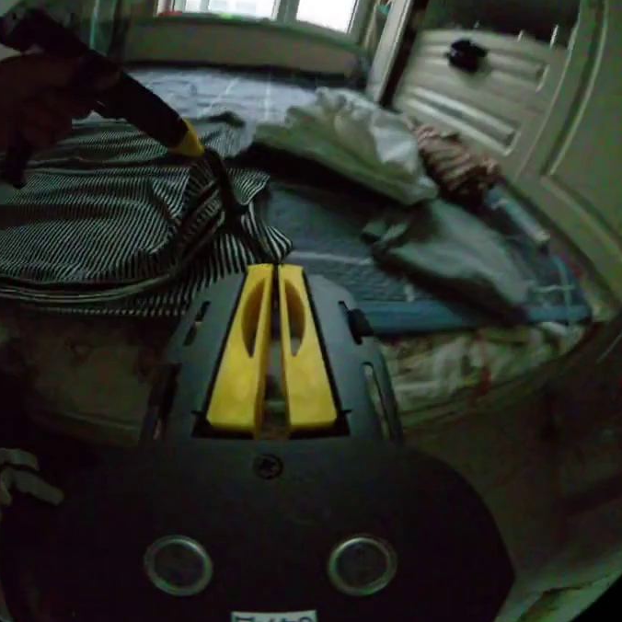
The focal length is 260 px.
Is it the case that the spot at pixel (353, 278) lies farther from the camera than the spot at pixel (166, 92)? Reply YES or NO. Answer: NO
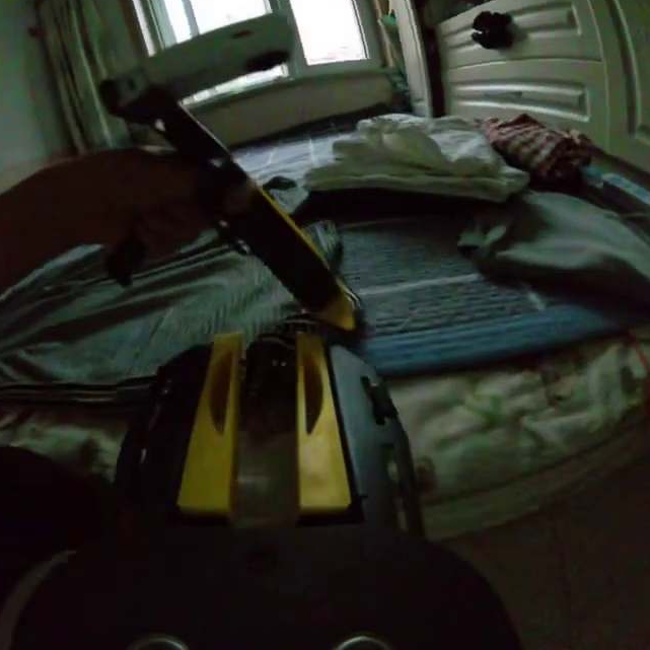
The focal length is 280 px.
Is it the case that the spot at pixel (98, 285) lies farther from the camera than the spot at pixel (505, 187)? Reply YES or NO. Answer: YES
